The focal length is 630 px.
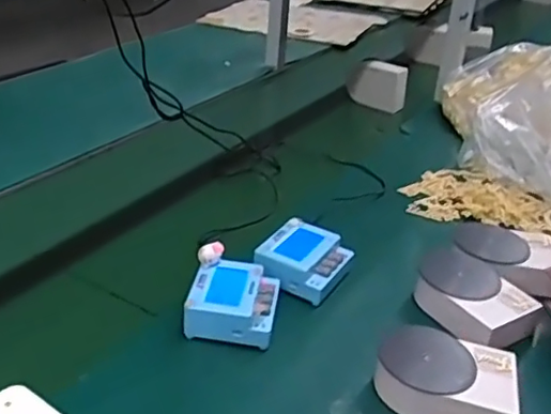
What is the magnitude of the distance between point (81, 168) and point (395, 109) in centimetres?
70.6

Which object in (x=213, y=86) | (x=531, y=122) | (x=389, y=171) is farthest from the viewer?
(x=213, y=86)

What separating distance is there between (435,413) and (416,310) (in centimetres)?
17.9

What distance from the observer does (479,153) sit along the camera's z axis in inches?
43.96

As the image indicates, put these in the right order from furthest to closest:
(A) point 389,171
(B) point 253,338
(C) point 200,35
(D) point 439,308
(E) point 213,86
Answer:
(C) point 200,35 > (E) point 213,86 > (A) point 389,171 > (D) point 439,308 > (B) point 253,338

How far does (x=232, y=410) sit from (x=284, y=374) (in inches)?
2.89

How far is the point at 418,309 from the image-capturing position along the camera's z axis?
808mm

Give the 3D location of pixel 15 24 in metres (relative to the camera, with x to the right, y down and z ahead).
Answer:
(-1.016, -0.713, 2.412)

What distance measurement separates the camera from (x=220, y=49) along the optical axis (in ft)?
5.58

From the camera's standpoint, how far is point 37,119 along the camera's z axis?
3.758 feet

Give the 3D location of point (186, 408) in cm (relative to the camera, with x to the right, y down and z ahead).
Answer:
(-9.2, 20.5, 64.5)

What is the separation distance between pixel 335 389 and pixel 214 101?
2.957 feet

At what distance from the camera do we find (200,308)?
700mm

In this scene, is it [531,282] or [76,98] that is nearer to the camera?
[531,282]

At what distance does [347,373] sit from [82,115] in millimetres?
738

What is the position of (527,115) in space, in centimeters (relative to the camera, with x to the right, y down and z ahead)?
(43.1, -15.8, 112.1)

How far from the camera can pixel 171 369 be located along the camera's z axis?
68.5 cm

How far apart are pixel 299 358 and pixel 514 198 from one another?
1.725 feet

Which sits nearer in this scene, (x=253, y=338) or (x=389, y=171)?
(x=253, y=338)

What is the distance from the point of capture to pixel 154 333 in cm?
73.0

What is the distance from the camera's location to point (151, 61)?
1614 millimetres

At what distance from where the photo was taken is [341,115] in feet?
4.70

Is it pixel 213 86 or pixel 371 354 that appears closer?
pixel 371 354
